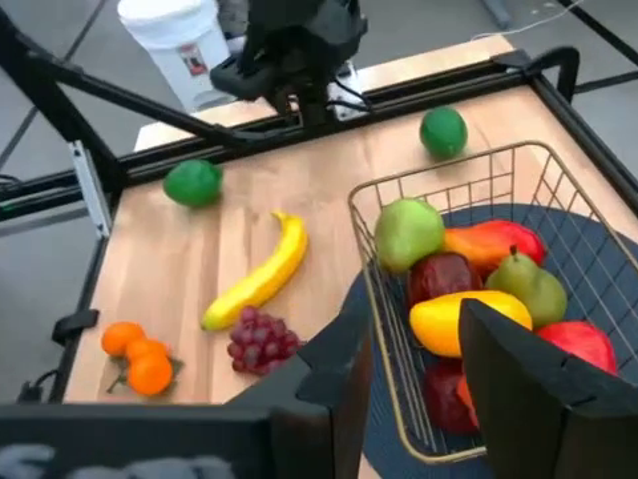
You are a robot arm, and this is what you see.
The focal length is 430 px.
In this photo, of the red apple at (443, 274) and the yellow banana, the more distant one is the yellow banana.
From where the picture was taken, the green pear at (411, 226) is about 437 millimetres away.
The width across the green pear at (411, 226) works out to 76 millimetres.
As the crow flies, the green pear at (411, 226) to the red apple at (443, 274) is 58 millimetres.
